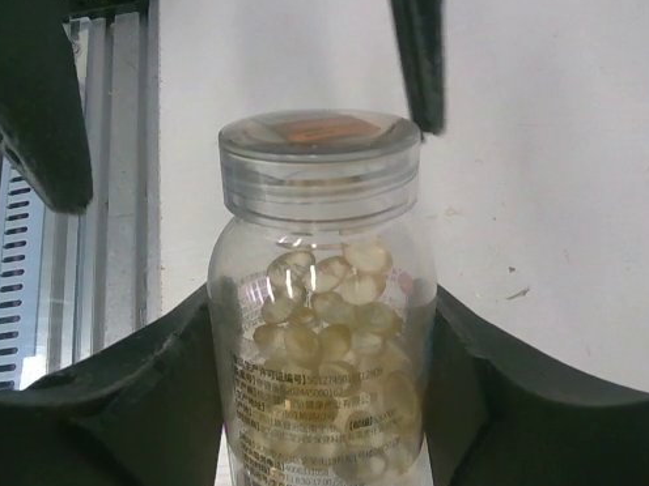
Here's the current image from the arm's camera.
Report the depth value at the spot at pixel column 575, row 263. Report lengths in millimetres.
That's 321 millimetres.

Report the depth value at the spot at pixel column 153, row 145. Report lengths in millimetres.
That's 385 millimetres.

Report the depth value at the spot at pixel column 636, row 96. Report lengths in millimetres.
That's 350 millimetres.

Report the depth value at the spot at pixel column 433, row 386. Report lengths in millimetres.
That's 119 millimetres.

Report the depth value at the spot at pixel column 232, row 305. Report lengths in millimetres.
That's 102 millimetres.

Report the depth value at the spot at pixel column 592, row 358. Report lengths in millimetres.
That's 303 millimetres.

